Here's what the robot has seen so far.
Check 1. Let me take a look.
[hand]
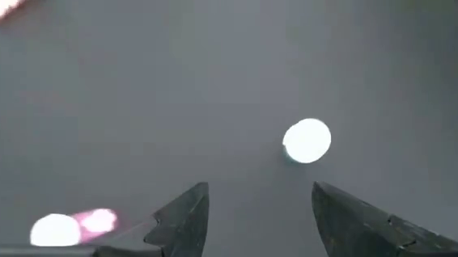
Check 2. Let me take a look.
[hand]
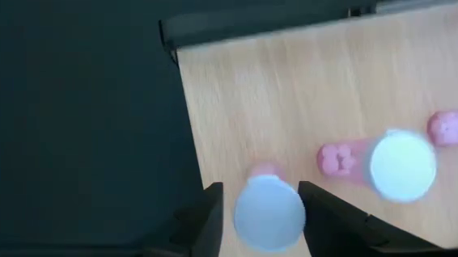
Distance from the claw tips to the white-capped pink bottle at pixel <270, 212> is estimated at 0.9 in.
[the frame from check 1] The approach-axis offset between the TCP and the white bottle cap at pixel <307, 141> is 2.7 in.
